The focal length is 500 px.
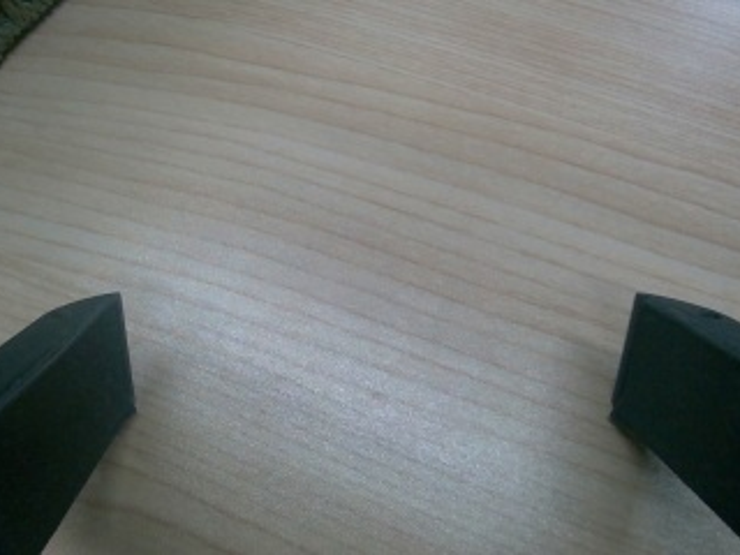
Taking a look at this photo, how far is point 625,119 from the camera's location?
0.13 meters

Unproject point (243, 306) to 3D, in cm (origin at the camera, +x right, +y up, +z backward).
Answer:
(-2.7, -0.6, -10.4)

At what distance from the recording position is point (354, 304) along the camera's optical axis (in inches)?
4.17

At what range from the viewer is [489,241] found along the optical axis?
0.12m

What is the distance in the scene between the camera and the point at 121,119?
0.12m

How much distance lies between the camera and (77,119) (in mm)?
124

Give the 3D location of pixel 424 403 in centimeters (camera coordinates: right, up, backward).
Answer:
(1.0, -2.4, -9.8)

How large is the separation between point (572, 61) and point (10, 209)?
15.0 centimetres

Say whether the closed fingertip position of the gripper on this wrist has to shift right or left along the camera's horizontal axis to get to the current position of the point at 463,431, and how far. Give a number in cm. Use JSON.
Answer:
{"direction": "right", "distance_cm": 1.8}

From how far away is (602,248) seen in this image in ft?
0.38

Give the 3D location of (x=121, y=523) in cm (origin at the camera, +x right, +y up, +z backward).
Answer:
(-4.4, -4.3, -8.4)

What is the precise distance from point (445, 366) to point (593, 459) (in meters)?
0.03

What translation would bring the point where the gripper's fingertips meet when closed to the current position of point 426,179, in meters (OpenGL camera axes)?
(0.014, 0.030, -0.009)

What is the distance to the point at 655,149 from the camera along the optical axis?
0.13 meters

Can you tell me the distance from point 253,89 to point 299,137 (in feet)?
0.07

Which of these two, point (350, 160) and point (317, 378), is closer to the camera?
point (317, 378)

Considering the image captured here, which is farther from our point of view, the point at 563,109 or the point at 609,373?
the point at 563,109

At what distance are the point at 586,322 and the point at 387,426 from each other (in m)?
0.05

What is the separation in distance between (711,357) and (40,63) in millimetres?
165

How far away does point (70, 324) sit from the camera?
6.8 cm

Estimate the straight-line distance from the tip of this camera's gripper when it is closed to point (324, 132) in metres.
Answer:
0.05

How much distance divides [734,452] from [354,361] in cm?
5.9

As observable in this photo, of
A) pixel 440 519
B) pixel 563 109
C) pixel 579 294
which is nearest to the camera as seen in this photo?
pixel 440 519

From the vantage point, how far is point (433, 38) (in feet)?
0.47

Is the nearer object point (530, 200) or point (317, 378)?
point (317, 378)

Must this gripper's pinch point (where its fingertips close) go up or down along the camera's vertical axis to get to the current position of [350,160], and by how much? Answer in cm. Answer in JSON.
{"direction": "up", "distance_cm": 3.5}

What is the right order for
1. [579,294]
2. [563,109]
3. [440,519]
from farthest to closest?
[563,109]
[579,294]
[440,519]
